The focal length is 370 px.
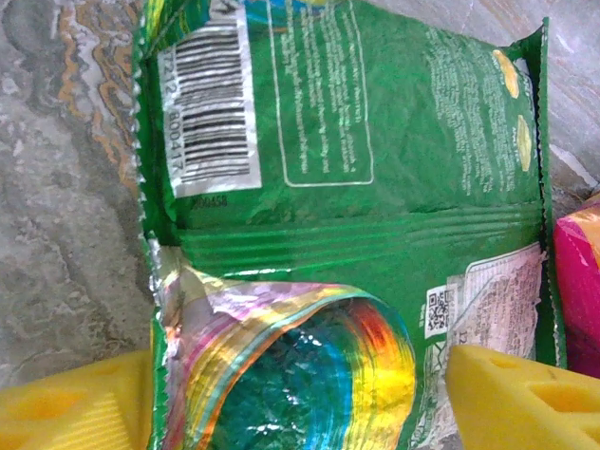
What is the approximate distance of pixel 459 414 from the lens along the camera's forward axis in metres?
0.084

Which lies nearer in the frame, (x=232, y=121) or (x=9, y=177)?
(x=232, y=121)

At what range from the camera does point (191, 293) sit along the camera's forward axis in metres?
0.064

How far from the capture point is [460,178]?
9.1 centimetres

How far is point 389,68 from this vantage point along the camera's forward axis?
0.267 ft

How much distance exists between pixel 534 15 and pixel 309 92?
161 millimetres

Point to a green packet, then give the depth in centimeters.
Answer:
(358,130), 7.5 centimeters

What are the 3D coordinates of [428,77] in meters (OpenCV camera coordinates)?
(0.031, -0.035, 0.089)

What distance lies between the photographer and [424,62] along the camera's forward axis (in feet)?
0.291

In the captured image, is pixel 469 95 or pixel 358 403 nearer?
pixel 358 403

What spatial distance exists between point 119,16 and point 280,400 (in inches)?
3.94

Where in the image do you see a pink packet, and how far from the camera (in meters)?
[581,282], 0.116 meters

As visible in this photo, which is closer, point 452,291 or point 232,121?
point 232,121

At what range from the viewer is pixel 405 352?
0.265 ft

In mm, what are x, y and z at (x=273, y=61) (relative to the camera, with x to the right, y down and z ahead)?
(-5, -30, 67)

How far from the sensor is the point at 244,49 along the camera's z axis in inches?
2.56

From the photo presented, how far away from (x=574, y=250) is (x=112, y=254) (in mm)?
133

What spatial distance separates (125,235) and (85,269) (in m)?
0.012

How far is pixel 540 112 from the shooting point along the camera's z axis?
0.392ft
